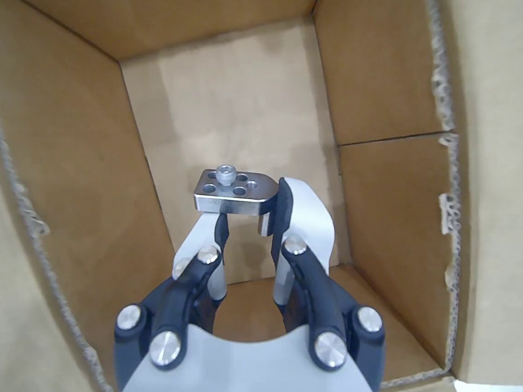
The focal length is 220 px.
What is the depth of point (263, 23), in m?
0.211
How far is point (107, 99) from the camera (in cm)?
19.0
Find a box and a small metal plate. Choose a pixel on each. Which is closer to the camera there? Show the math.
Box: pixel (120, 83), depth ≈ 21.5 cm
Small metal plate: pixel (253, 192), depth ≈ 10.8 cm
Comparison: 10.8 < 21.5
Closer: small metal plate
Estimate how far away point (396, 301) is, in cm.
16.8
